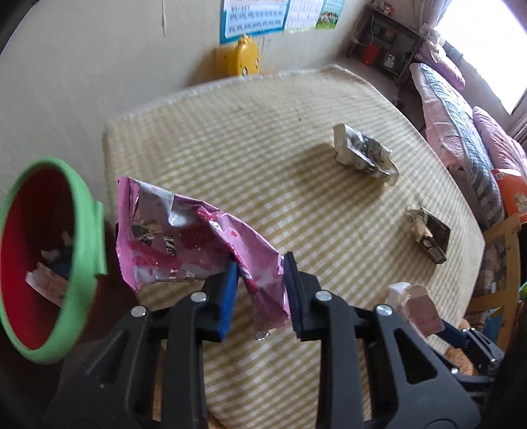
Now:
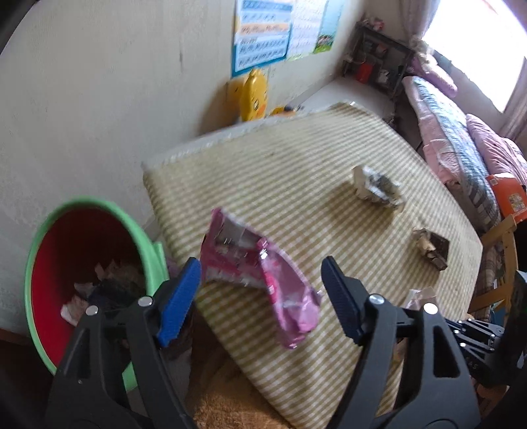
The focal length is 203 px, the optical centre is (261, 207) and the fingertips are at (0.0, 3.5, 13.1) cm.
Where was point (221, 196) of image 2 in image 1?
[170, 152]
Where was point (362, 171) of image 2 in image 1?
[344, 128]
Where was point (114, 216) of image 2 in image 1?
[66, 178]
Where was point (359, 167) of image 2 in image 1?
[341, 125]
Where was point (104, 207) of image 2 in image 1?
[61, 168]
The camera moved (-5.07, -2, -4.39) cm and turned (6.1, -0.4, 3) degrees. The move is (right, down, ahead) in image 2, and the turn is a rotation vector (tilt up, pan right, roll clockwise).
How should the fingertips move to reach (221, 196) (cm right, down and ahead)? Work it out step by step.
Same point in image 1: (170, 152)
Lens distortion: too large to triangulate
Depth: about 25.0 cm
Right of the camera: about -5.1 cm
Down from the camera: about -1.3 cm
Offset = (right, down, depth) - fingertips = (-5.1, -1.3, 25.0) - (0.0, 3.5, 13.1) = (-5.1, -4.8, 11.9) cm
Would closing now pinch that exact spot? no
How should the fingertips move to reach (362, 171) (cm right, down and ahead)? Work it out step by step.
Same point in image 1: (344, 128)
Lens distortion: too large to triangulate
Depth: about 25.5 cm
Right of the camera: about 14.0 cm
Down from the camera: about -5.0 cm
Offset = (right, down, depth) - fingertips = (14.0, -5.0, 25.5) - (0.0, 3.5, 13.1) = (14.0, -8.5, 12.4) cm
Would closing now pinch that exact spot? no
